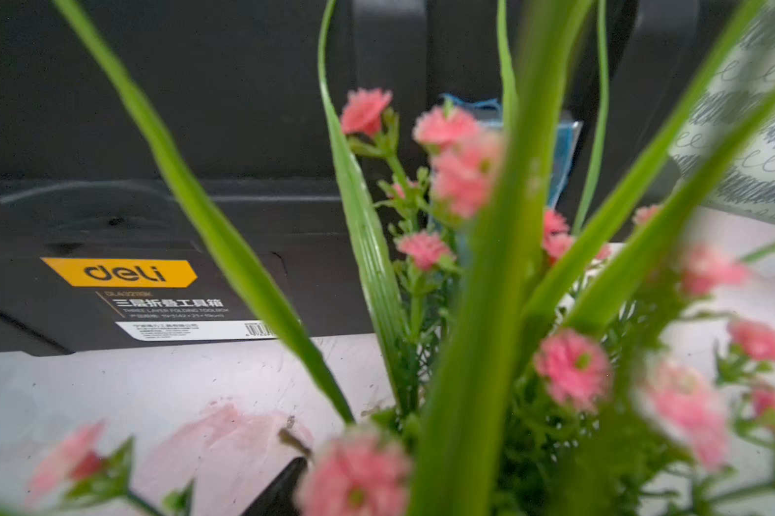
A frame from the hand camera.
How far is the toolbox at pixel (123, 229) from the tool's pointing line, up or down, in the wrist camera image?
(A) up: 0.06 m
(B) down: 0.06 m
A
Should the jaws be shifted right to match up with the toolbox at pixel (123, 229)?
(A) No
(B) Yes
A
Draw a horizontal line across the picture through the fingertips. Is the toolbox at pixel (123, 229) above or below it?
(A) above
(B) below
A
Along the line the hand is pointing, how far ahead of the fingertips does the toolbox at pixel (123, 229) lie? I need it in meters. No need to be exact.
0.04 m
